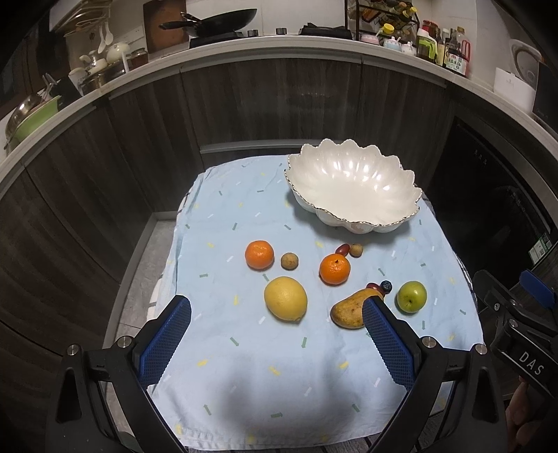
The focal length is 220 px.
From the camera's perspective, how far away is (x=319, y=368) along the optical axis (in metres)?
0.236

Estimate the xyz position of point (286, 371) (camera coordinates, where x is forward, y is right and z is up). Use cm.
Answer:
(23.6, 1.3, -17.2)

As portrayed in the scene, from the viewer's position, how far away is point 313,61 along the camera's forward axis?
482mm

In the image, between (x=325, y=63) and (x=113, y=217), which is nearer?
(x=325, y=63)

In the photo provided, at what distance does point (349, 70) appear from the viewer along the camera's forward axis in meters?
0.493

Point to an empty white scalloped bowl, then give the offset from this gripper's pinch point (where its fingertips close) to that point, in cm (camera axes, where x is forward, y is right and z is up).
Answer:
(352, 181), offset (34.2, 18.1, 16.6)

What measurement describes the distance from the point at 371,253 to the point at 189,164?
0.767 m

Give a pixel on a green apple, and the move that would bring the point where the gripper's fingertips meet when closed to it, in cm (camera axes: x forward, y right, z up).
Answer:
(412,296), offset (12.2, 19.3, -5.0)

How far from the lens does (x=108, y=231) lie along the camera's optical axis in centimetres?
68.1

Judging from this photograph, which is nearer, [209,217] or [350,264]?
[350,264]

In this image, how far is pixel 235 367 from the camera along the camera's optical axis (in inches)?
9.48

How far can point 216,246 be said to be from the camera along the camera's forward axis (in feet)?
1.207

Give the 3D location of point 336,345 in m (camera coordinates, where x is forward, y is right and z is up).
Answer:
(0.255, 0.080, -0.146)

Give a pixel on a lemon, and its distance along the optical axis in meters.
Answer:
(285, 298), 0.257 meters

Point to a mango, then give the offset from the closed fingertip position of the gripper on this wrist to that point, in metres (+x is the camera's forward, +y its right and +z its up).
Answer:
[350,309], offset (0.130, 0.098, -0.061)

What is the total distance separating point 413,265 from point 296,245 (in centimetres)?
21.6

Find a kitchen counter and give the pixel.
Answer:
(279, 45)

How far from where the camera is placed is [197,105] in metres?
0.601

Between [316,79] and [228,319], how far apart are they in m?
0.689

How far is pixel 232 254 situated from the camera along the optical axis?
1.175 ft

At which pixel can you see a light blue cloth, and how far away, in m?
(279,365), 0.242 m

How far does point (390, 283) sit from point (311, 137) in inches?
23.41

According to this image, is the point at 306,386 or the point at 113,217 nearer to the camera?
the point at 306,386
